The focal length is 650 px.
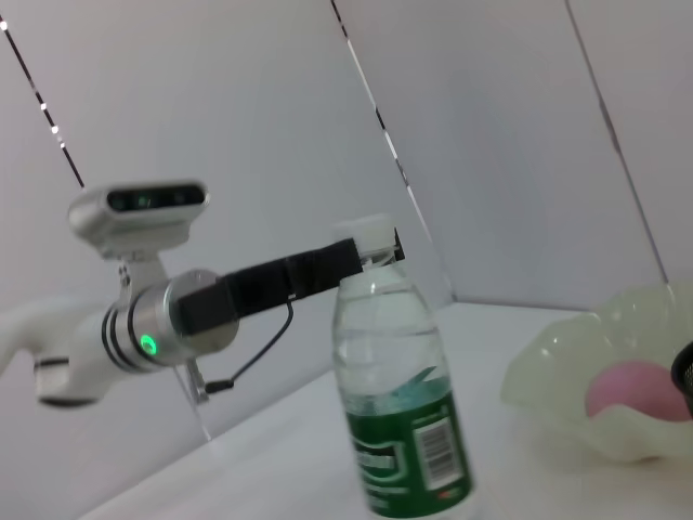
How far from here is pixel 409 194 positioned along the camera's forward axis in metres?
0.962

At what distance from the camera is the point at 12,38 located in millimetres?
764

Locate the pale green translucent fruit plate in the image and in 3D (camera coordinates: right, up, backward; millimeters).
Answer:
(564, 385), at (166, -97, -520)

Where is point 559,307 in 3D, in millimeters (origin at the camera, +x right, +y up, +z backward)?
(238, -53, -763)

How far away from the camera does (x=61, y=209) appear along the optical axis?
794 millimetres

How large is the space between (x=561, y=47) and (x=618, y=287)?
9.51 inches

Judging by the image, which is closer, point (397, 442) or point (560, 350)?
point (397, 442)

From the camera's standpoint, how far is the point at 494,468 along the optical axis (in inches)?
20.10

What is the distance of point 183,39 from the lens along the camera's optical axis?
83.2cm

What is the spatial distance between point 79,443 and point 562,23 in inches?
28.13

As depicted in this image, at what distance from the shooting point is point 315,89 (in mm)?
899

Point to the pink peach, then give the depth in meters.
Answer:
[636, 392], 0.422 meters

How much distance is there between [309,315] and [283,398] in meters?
0.118

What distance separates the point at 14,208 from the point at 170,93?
23.0 centimetres

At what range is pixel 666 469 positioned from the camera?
42.1 centimetres

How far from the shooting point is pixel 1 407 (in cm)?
78.0

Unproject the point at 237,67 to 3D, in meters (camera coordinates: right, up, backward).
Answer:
(-0.151, 0.253, -0.859)

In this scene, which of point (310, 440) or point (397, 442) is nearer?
point (397, 442)

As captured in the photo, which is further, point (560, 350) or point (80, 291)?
point (80, 291)
